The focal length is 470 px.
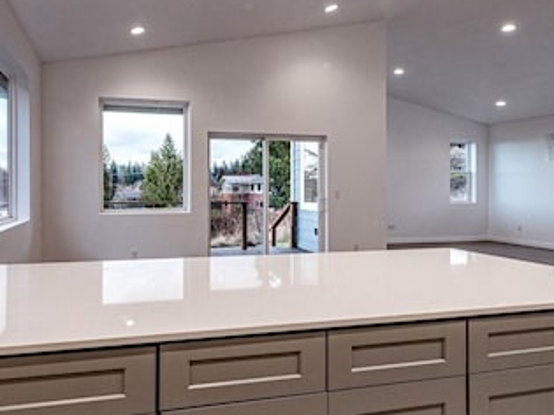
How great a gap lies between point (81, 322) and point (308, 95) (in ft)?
19.0

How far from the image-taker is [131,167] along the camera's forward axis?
5.73 m

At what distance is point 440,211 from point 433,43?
15.6ft

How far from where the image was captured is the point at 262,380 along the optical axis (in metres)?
1.20

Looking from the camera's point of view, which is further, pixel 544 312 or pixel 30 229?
pixel 30 229

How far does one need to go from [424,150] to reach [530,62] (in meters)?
3.31

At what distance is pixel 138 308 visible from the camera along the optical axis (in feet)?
4.10

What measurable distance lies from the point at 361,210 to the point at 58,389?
610cm

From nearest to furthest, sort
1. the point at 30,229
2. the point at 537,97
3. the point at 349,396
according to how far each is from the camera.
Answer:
1. the point at 349,396
2. the point at 30,229
3. the point at 537,97

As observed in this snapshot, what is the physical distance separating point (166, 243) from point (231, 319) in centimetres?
478

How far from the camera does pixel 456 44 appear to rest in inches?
294

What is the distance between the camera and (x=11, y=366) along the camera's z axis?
0.91 metres

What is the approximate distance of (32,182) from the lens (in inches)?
181

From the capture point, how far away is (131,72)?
5509 mm

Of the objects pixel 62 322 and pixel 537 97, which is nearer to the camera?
pixel 62 322

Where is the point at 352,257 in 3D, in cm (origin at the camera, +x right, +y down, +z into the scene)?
(33, 24, 240)

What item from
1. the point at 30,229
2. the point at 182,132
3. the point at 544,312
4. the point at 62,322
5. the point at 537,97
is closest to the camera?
the point at 62,322

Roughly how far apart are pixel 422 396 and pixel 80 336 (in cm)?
95

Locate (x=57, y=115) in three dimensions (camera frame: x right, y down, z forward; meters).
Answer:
(-2.68, -1.13, 5.21)

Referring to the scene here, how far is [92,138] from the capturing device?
17.6 ft

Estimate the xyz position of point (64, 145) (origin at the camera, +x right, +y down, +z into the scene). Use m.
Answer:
(-2.61, -0.76, 5.27)

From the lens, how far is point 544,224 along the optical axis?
1080 centimetres
